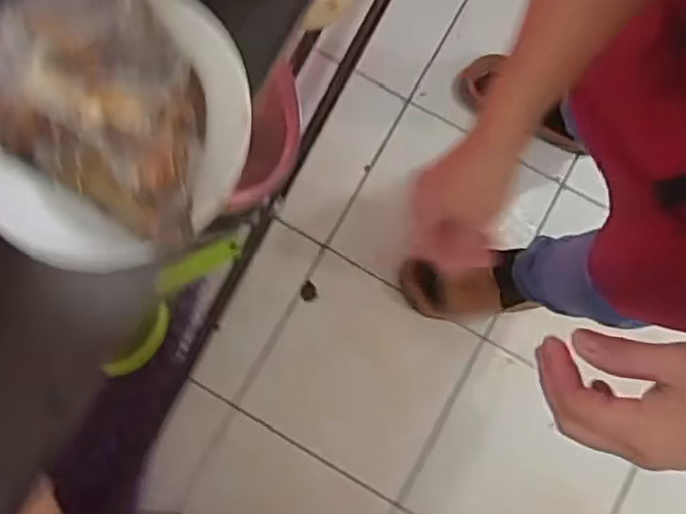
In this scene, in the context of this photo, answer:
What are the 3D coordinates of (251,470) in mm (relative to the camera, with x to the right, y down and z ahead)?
(-149, 340, 1145)

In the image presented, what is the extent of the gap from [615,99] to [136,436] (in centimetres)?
82.8

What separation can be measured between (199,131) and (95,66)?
0.198ft

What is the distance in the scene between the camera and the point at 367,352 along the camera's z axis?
1.20 m

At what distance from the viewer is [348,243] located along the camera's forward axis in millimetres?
1192

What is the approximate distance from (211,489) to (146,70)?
3.035 ft

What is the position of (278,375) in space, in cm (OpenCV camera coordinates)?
(-11.0, 19.5, 117.3)

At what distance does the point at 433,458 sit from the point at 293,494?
0.785 ft

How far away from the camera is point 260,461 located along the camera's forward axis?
1.15 metres

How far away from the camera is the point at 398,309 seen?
47.52 inches

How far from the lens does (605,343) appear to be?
1.399 feet

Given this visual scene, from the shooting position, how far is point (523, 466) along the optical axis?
4.040ft

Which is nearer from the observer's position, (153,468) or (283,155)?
(283,155)

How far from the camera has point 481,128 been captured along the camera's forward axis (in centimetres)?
50.3

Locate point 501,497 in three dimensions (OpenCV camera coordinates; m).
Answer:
(0.258, 0.393, 1.217)

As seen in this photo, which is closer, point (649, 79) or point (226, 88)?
point (226, 88)

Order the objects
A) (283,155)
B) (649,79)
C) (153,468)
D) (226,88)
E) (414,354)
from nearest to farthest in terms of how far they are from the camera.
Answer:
(226,88), (649,79), (283,155), (153,468), (414,354)

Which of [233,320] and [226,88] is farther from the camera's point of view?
[233,320]

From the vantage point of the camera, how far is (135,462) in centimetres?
108.4

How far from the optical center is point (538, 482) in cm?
123.2

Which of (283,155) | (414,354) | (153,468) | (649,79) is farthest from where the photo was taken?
(414,354)

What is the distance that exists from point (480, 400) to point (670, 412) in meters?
0.84

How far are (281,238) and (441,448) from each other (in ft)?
1.44
